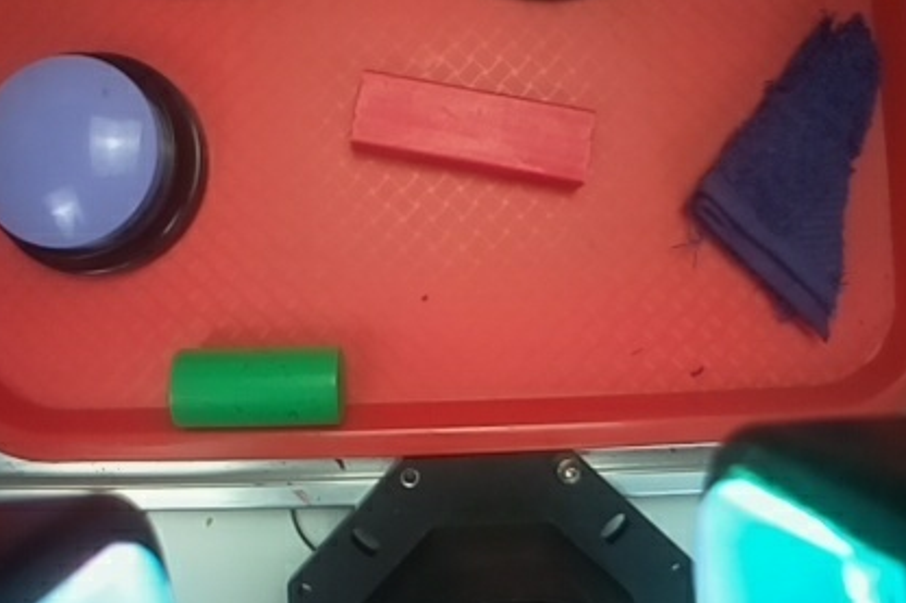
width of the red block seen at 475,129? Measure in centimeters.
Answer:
2.9 cm
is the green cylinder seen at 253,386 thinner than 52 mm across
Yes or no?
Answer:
Yes
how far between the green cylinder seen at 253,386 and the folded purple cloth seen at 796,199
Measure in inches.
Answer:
8.7 in
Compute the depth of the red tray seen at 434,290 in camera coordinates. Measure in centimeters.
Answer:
28.4 cm
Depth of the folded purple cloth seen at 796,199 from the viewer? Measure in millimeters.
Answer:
284 mm
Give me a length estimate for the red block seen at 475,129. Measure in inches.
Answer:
3.7 in
